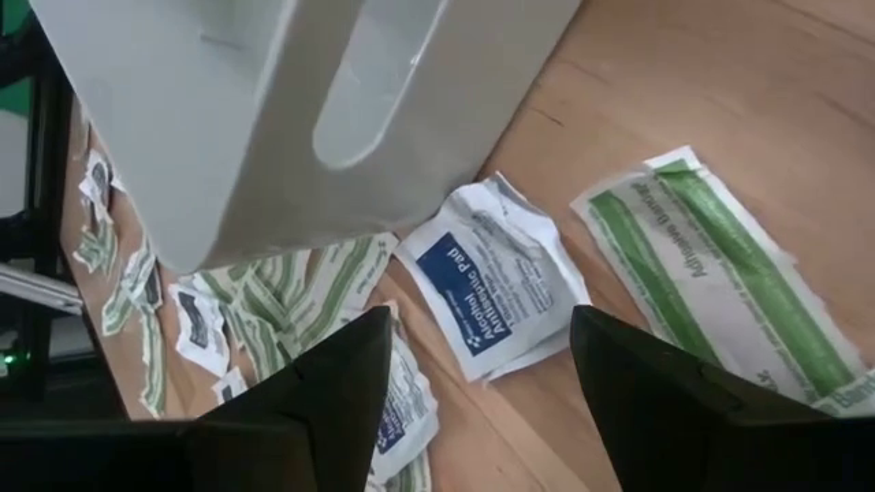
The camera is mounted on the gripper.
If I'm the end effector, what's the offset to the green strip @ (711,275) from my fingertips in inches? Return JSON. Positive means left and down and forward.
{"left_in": -2.0, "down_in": -0.5, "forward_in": -0.1}
